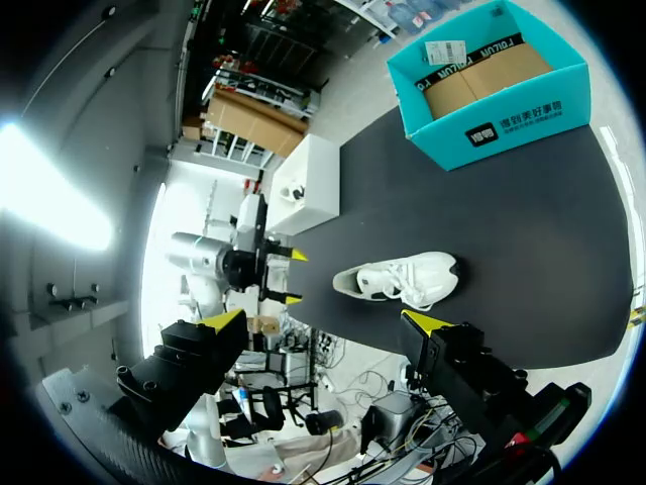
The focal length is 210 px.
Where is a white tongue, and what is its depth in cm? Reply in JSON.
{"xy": [373, 282], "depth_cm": 42.9}
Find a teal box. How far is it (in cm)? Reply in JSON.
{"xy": [482, 125], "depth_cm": 24.5}
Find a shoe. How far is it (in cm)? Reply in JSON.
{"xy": [422, 278], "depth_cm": 36.4}
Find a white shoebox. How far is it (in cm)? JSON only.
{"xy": [310, 167], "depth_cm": 70.1}
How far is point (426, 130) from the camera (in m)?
0.295
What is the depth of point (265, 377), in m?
2.078
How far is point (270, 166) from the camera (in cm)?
477.8
